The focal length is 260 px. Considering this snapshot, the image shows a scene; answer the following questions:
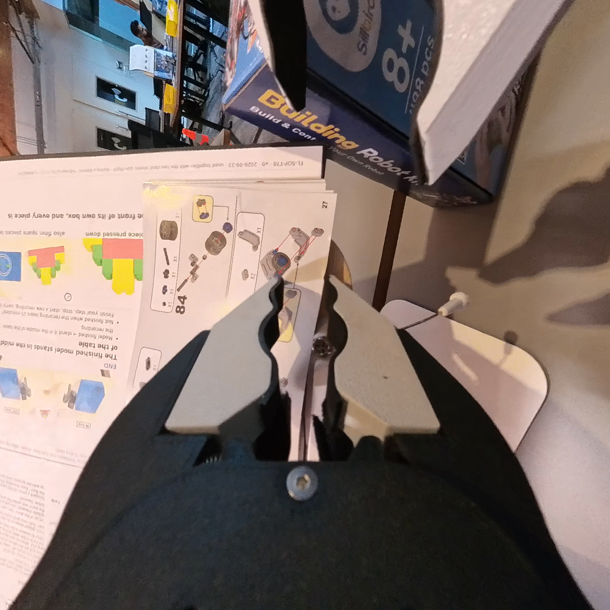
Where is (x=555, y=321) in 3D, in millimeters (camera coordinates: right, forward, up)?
(187, 191, -12)

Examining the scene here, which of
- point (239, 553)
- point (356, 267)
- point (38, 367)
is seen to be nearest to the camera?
point (239, 553)

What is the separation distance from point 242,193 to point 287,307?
7.8 cm

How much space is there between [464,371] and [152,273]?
27.5 cm

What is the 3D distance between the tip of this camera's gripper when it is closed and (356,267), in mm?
231

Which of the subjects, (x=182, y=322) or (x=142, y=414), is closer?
(x=142, y=414)

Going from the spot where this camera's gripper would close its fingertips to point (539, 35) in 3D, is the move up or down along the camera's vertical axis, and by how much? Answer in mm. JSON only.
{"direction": "up", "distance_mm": 33}

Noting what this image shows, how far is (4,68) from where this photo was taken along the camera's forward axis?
4.796 meters

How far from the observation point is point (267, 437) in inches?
5.66

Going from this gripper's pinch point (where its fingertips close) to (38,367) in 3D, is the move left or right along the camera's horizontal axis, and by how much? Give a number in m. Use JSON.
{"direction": "left", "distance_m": 0.211}

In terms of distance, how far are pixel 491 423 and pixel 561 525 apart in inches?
8.90

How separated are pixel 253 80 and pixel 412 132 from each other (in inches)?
3.14

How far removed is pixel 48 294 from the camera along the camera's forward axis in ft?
0.653

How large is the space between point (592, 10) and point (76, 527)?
0.372m

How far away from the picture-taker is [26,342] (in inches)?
8.08

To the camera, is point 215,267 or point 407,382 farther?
point 215,267

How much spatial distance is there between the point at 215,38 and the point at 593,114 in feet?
16.074

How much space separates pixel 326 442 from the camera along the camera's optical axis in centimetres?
14.7

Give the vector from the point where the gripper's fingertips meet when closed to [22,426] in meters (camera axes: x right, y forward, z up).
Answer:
(-0.229, 0.056, -0.114)

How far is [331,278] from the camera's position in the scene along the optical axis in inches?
4.96

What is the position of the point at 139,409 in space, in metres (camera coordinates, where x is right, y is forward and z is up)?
(-0.043, 0.067, -0.027)

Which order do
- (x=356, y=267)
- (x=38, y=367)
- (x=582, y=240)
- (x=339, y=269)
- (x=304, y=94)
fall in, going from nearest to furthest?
(x=304, y=94)
(x=339, y=269)
(x=582, y=240)
(x=38, y=367)
(x=356, y=267)

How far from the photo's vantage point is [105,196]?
0.184 m

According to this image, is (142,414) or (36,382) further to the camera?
(36,382)

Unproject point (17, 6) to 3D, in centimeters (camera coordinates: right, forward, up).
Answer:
(-550.2, 490.6, 572.8)

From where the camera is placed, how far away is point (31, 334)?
20.4cm

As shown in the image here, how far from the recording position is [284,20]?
0.079 meters
